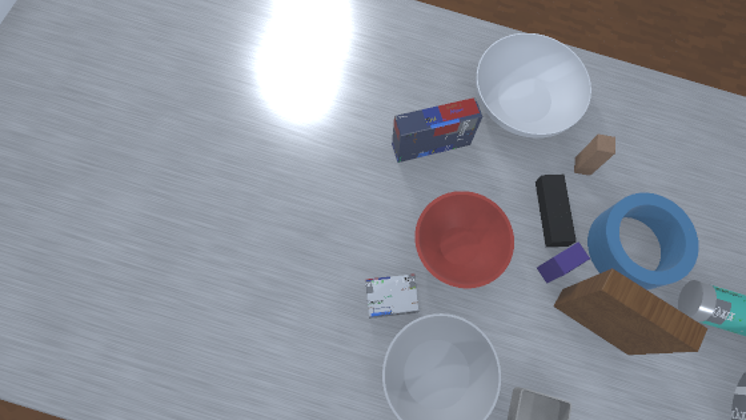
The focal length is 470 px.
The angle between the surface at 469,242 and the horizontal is 1°.
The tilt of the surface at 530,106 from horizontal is 0°.
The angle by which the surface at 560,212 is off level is 0°.
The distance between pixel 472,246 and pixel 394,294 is 10.9 cm.
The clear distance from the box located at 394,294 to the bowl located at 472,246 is 1.7 cm.
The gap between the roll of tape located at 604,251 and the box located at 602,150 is 4.7 cm.
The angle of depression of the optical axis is 72°.
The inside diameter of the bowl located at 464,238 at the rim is 10.2 cm.
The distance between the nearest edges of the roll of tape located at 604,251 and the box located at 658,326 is 3.8 cm.
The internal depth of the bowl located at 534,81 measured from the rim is 3.7 cm.
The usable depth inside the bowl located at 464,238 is 3.4 cm.
